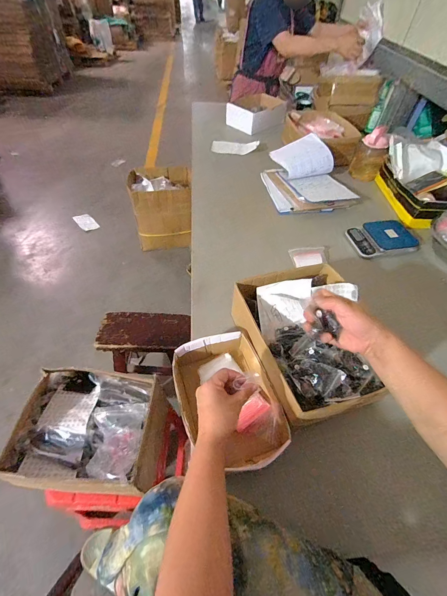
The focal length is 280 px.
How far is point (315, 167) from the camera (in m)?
1.030
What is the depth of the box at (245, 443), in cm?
55.4
